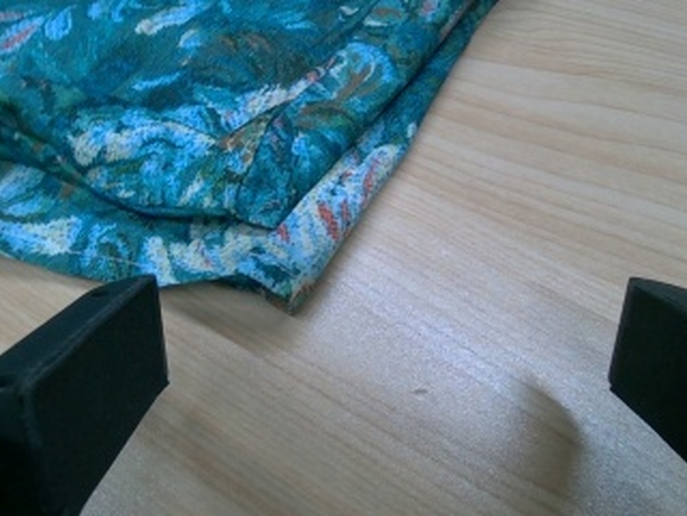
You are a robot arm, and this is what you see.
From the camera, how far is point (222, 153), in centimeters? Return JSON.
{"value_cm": 12.1}
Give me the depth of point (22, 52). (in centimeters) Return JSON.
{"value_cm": 15.5}
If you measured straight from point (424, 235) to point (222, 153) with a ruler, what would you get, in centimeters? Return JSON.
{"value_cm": 5.8}
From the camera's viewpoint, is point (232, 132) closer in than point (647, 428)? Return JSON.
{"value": false}
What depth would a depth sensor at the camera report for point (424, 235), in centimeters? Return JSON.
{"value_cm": 12.9}
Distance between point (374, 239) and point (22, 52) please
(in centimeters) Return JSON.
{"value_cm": 13.5}
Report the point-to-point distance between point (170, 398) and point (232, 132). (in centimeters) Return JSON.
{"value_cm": 7.0}
